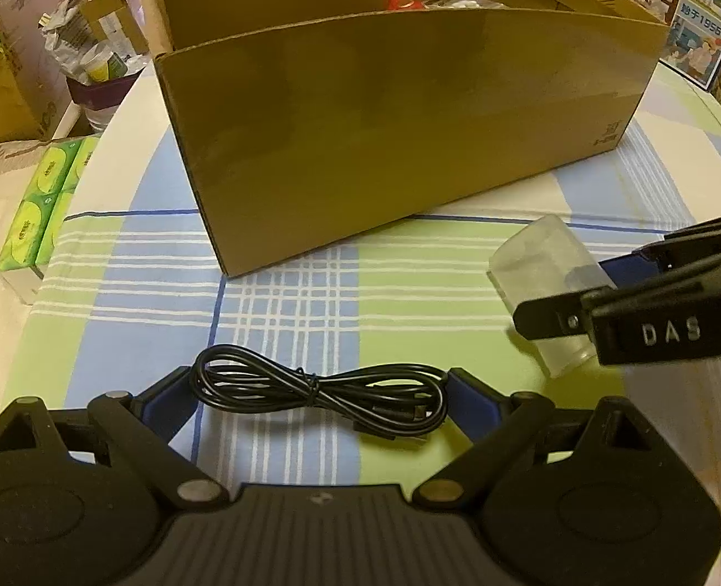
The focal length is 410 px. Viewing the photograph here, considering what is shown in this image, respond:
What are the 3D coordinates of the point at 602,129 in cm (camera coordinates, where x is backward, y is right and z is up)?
(-25.0, 18.1, 11.6)

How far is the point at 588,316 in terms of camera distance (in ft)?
0.44

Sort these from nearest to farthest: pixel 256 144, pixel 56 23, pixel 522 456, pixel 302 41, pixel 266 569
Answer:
pixel 266 569
pixel 522 456
pixel 302 41
pixel 256 144
pixel 56 23

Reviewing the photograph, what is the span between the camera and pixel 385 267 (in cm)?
21.6

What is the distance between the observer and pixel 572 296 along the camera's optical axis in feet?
0.47

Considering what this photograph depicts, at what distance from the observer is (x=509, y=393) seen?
0.18 meters

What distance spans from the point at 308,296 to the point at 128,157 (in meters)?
0.17

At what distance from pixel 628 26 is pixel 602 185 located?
0.413 ft

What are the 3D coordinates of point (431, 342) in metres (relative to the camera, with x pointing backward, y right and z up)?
(-0.195, 0.034, -0.024)

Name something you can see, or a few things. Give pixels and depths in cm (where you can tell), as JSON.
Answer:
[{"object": "checked tablecloth", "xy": [388, 275], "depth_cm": 21.4}, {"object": "coiled black cable", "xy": [319, 399]}, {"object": "open cardboard box", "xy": [388, 142], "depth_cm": 17.0}]

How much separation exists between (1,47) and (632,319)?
39.89 inches

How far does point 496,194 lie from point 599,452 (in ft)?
0.69

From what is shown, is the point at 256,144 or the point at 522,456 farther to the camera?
the point at 256,144

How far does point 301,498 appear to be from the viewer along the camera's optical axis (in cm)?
5.9

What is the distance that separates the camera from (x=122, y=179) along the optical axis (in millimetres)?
238

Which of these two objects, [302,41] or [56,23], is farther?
[56,23]

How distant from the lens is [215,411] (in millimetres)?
168

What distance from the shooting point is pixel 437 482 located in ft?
0.21
